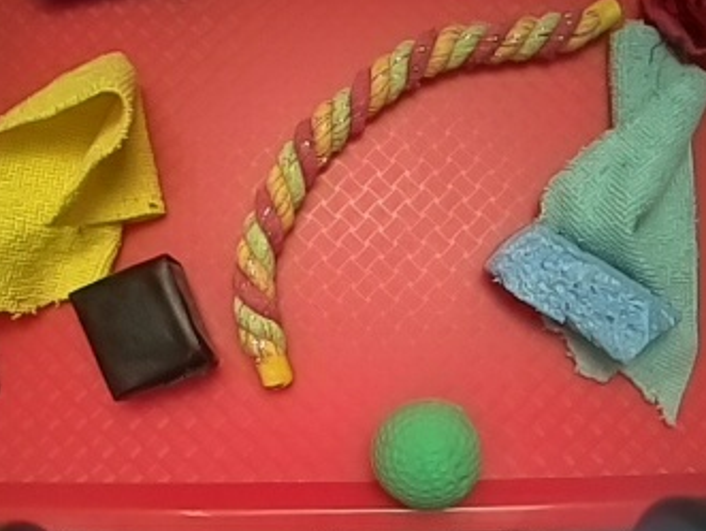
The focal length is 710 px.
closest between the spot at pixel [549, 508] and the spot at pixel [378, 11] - the spot at pixel [549, 508]
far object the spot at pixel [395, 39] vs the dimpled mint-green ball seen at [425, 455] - the spot at pixel [395, 39]
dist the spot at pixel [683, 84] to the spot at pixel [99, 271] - 24.8 centimetres
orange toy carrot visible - no
